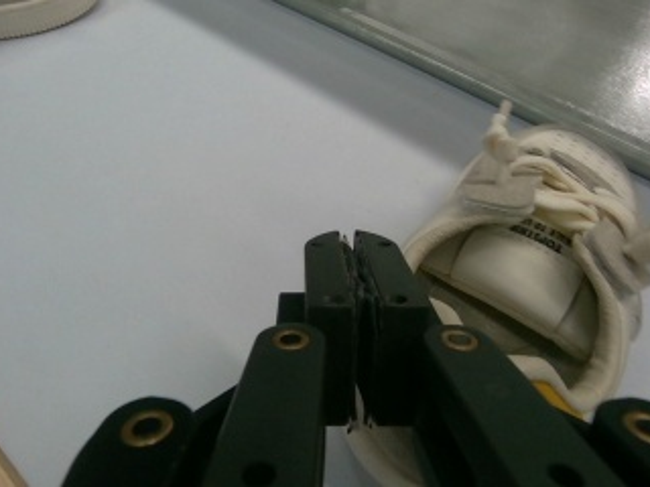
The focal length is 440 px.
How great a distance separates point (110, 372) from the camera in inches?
5.90

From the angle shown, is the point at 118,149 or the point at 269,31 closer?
the point at 118,149

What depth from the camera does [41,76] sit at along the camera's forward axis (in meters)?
0.242

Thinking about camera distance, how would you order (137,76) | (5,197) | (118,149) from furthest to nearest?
(137,76) > (118,149) > (5,197)

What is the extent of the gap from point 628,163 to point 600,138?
0.018 m

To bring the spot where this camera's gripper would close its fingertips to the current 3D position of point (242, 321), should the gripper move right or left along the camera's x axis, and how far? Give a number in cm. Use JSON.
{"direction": "left", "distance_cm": 3.6}

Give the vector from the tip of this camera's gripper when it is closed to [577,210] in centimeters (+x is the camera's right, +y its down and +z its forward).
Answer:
(6.6, -1.6, 1.4)

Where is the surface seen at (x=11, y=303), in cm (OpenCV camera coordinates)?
(-11.9, 2.3, 16.2)

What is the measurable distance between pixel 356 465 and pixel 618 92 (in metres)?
0.259

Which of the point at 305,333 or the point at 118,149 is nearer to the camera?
the point at 305,333

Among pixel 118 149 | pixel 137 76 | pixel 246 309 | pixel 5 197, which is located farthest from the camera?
pixel 137 76

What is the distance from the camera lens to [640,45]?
29.4 centimetres

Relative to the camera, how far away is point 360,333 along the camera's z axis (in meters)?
0.087

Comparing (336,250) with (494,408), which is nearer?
(494,408)

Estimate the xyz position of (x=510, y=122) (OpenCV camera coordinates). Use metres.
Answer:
(0.101, -0.066, 0.243)

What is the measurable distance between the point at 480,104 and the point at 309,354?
22.4cm

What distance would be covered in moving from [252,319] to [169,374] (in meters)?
0.035

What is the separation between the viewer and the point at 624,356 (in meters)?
0.103

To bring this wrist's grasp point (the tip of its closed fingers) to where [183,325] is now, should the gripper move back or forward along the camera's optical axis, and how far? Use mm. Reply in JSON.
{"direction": "forward", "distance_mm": 49}

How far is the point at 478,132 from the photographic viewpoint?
0.773 feet

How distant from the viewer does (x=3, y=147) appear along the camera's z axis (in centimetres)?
20.9

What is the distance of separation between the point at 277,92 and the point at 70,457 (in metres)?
0.195

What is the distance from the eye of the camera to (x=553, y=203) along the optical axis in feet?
0.417

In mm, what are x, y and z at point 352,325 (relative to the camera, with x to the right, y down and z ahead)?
(5, 15, 79)

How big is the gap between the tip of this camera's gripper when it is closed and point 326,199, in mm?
93

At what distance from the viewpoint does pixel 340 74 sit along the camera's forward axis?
0.850 feet
